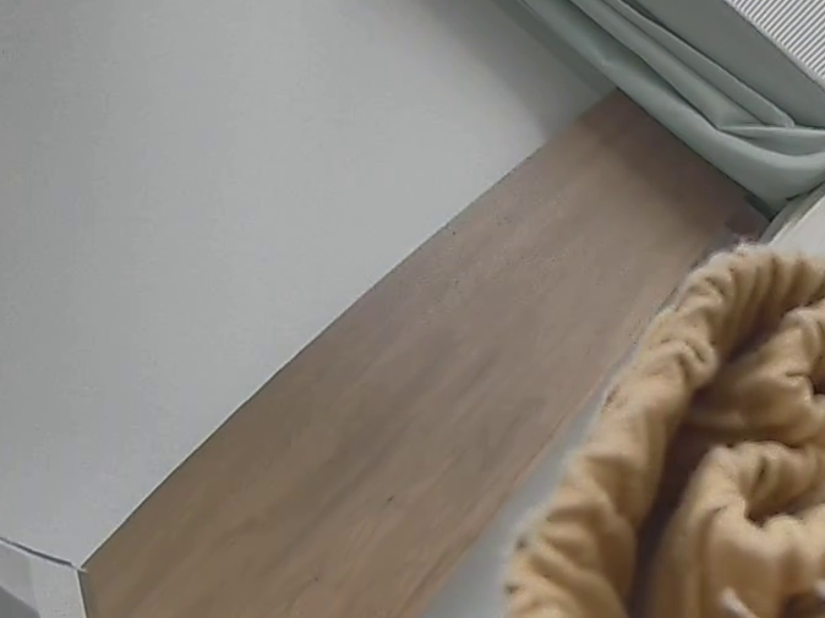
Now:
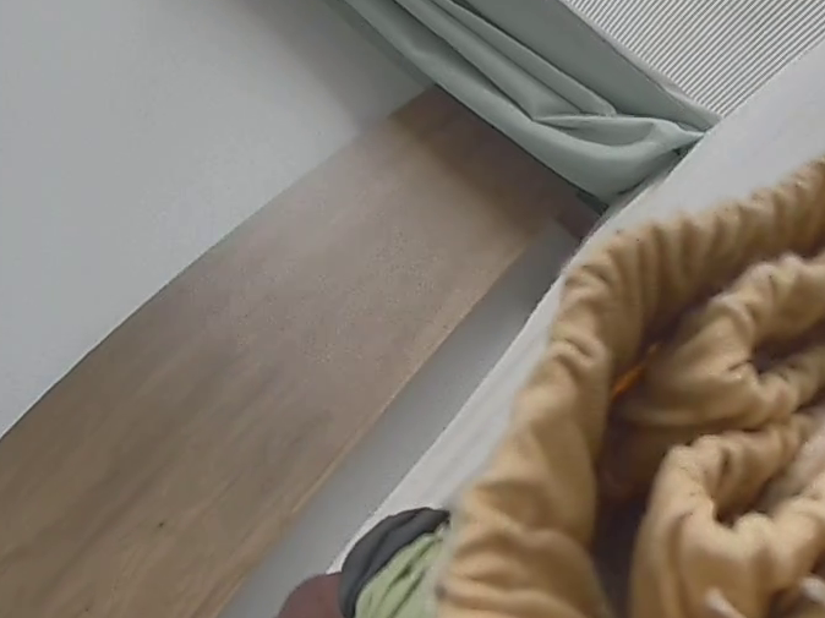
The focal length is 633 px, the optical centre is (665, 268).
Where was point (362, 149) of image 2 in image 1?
[555, 152]
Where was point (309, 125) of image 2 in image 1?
[503, 127]
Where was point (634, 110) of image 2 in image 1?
[813, 123]
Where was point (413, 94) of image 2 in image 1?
[595, 100]
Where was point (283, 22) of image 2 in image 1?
[467, 28]
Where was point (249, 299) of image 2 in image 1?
[464, 290]
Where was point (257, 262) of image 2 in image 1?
[469, 256]
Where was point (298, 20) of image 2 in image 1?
[481, 26]
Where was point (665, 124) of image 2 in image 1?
out of view
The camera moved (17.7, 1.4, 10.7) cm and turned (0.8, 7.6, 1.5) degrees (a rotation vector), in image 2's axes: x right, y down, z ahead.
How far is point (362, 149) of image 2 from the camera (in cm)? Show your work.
Same point in image 1: (555, 152)
Lens distortion: too large to triangulate
Depth by eye ~ 111.2 cm
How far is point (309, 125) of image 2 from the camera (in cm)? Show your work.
Same point in image 1: (503, 127)
Lens distortion: too large to triangulate
Depth by eye ~ 110.7 cm
